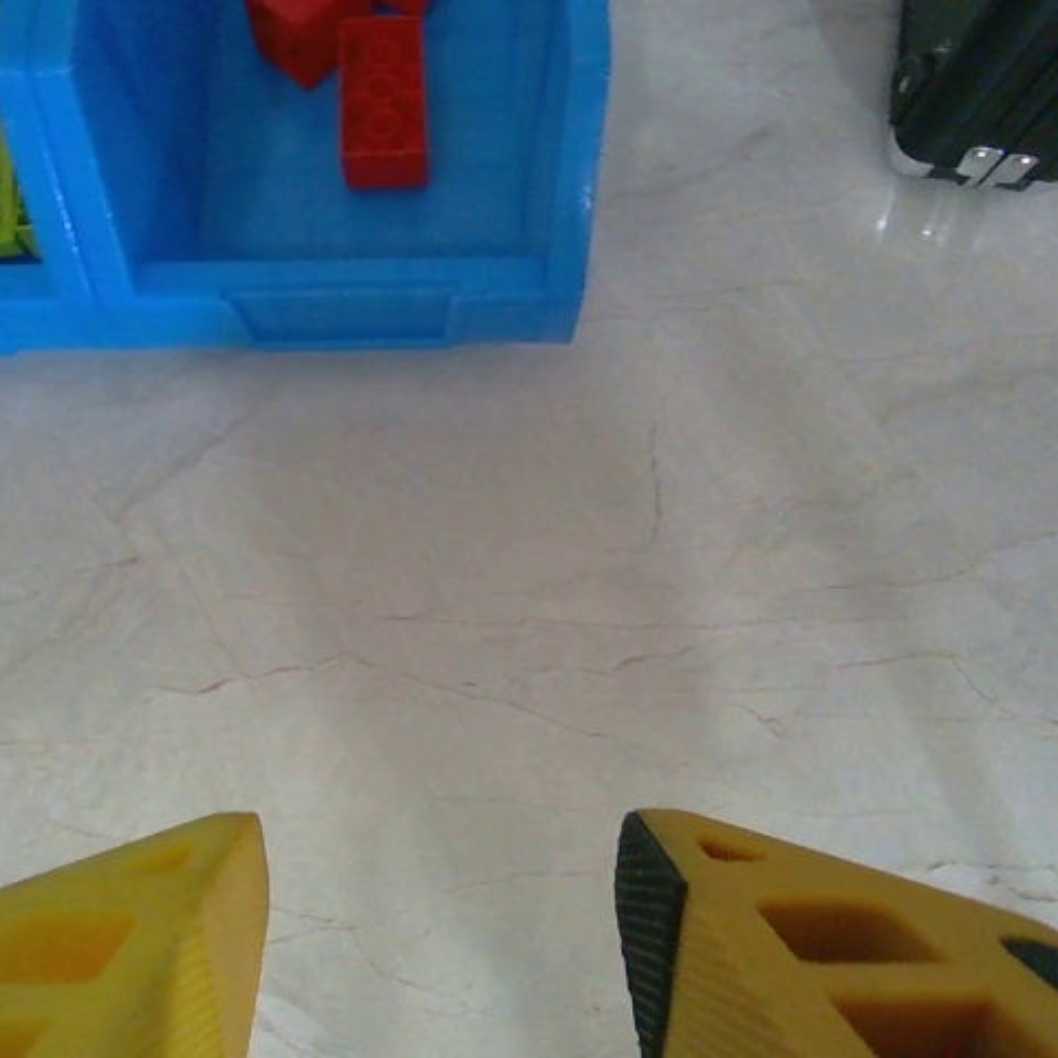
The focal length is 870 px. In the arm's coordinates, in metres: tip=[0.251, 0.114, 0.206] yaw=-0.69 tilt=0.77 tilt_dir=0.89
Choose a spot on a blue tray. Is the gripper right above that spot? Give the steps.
Blue tray: at (199, 221)
Going straight down, the gripper lands at: (447, 826)
Offset right in the picture ~ -0.094 m
Offset up in the picture ~ 0.223 m
Picture right, in the arm's axes = (cos(yaw), sin(yaw)) = (cos(-0.69), sin(-0.69)) = (0.771, -0.637)
Picture up, in the arm's axes = (-sin(yaw), cos(yaw)) = (0.637, 0.771)
Move = offset right * picture right + offset up * picture up = -0.094 * (0.771, -0.637) + 0.223 * (0.637, 0.771) = (0.070, 0.232) m
Target = tip + move = (0.251, 0.114) + (0.070, 0.232) = (0.321, 0.346) m
Distance to move = sqrt(0.070**2 + 0.232**2) = 0.242 m
Lined up (within 0.02 m)? 0.242 >= 0.02, so no
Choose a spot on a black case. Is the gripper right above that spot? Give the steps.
Black case: at (1010, 89)
Going straight down, the gripper lands at: (447, 826)
Offset right in the picture ~ 0.187 m
Offset up in the picture ~ 0.228 m
Picture right, in the arm's axes = (cos(yaw), sin(yaw)) = (cos(-0.69), sin(-0.69)) = (0.771, -0.637)
Picture up, in the arm's axes = (-sin(yaw), cos(yaw)) = (0.637, 0.771)
Move = offset right * picture right + offset up * picture up = 0.187 * (0.771, -0.637) + 0.228 * (0.637, 0.771) = (0.289, 0.057) m
Target = tip + move = (0.251, 0.114) + (0.289, 0.057) = (0.540, 0.171) m
Distance to move = sqrt(0.289**2 + 0.057**2) = 0.295 m
Lined up (within 0.02 m)? 0.295 >= 0.02, so no
